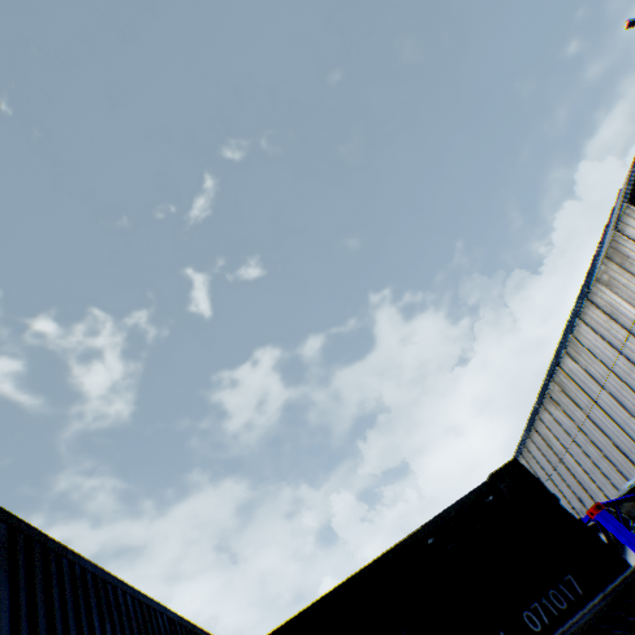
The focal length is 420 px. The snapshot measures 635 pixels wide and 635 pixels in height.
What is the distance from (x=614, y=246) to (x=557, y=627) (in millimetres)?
23499

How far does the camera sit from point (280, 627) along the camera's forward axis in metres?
2.38

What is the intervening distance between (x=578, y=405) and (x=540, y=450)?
7355 millimetres

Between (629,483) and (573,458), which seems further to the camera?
(573,458)

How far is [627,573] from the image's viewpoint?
7.20ft

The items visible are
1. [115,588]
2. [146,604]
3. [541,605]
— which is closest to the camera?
[541,605]

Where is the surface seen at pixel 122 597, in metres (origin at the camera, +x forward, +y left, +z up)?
(6.15, 3.04, -4.41)

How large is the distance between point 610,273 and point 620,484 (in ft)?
43.3

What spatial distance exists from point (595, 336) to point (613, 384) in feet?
9.31

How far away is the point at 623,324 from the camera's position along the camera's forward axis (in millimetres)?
21654

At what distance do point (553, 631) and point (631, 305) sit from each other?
928 inches

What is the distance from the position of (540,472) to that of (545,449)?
298cm

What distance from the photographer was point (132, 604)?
6.32m

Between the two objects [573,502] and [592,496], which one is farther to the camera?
[573,502]

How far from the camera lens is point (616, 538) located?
24.4ft

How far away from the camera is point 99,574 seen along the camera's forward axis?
5.81 meters

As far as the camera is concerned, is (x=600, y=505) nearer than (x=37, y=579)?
No

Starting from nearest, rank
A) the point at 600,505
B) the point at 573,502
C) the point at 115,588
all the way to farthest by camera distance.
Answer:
1. the point at 115,588
2. the point at 600,505
3. the point at 573,502

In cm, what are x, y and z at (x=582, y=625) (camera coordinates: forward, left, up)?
(205, -135, -158)

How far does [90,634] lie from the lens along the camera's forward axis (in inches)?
192

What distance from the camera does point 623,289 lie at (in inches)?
832

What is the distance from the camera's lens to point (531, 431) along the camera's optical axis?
32.6 m

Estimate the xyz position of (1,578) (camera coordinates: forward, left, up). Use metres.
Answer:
(3.93, 3.16, -2.63)
